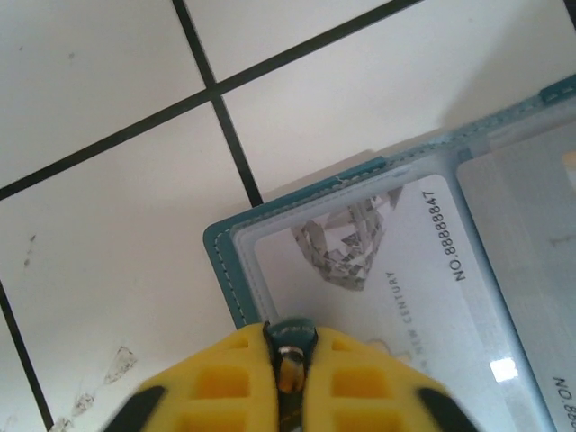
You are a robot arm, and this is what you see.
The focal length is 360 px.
closest to cam between point [389, 286] and point [19, 231]? Answer: point [389, 286]
Which of point [523, 310] and point [27, 117] is at the greater distance from the camera? Answer: point [27, 117]
Quick one: depth of point [187, 57], in m? Answer: 0.112 m
What's the camera depth reading for point [386, 64], in m? Answer: 0.102 m
distance camera point [544, 337]
Answer in m. Answer: 0.095 m
